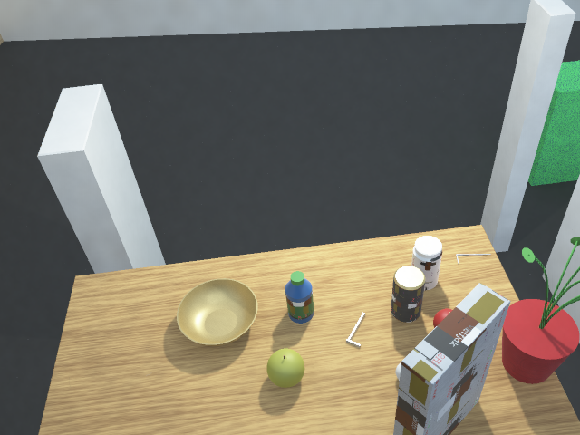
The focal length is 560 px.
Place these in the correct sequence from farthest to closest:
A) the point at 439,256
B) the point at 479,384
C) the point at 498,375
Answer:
the point at 439,256, the point at 498,375, the point at 479,384

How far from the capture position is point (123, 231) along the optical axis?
1985 millimetres

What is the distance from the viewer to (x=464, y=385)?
927mm

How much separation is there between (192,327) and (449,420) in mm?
579

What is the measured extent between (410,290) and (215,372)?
445 mm

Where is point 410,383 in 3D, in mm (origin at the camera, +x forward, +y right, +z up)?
(824, 179, -246)

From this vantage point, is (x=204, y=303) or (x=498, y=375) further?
(x=204, y=303)

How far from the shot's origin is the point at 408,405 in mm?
869

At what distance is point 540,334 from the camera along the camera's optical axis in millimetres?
1044

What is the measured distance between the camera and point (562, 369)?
212.9 cm

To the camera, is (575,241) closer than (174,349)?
Yes

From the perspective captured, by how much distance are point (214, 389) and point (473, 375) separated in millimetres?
520

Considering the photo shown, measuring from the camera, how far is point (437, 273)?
1.26 m

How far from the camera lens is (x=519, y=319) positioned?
107.2cm

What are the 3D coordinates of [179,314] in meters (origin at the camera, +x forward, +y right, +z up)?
(1.243, -0.245, -0.216)

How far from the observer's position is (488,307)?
0.86 metres

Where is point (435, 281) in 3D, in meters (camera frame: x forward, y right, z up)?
(1.275, 0.333, -0.146)

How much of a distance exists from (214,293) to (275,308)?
147 mm

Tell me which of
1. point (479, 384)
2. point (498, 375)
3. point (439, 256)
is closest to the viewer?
point (479, 384)

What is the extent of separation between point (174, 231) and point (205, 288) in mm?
1590

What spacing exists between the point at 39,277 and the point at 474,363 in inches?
91.60

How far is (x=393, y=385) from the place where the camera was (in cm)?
112.8
